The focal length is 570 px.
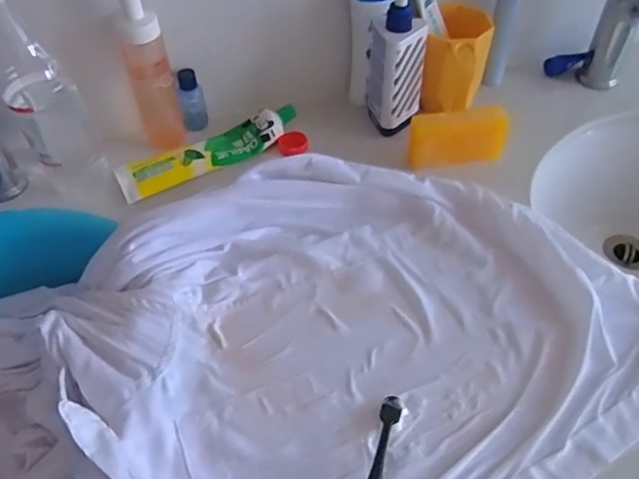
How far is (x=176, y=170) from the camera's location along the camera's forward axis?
2.036ft

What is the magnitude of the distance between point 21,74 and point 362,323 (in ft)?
1.342

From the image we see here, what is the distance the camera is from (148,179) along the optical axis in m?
0.610

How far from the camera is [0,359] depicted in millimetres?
521

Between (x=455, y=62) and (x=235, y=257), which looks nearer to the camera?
(x=235, y=257)

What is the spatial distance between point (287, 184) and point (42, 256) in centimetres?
26.5

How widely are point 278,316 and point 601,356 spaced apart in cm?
26.6

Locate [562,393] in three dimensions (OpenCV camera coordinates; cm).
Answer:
(18.8, 11.9, 44.0)

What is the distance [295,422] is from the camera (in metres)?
0.436

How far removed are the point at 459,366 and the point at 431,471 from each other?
3.58 inches

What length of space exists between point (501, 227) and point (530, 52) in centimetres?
30.7

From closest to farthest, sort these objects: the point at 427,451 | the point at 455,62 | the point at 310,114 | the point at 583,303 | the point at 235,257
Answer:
1. the point at 427,451
2. the point at 583,303
3. the point at 235,257
4. the point at 455,62
5. the point at 310,114

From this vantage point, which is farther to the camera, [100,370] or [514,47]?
[514,47]

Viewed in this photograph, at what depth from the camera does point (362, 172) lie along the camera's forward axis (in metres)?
0.576

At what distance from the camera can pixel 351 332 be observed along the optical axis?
1.597 feet

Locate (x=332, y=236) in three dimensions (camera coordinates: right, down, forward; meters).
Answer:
(0.012, -0.003, 0.554)

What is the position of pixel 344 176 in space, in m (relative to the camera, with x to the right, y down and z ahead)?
(0.025, -0.063, 0.571)

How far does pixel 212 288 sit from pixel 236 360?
0.077m

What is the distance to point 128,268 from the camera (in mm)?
510

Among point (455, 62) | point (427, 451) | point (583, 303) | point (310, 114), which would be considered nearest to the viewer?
point (427, 451)

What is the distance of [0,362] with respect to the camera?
1.702 ft

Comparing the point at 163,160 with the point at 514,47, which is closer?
the point at 163,160

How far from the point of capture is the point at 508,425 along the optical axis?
42.6cm
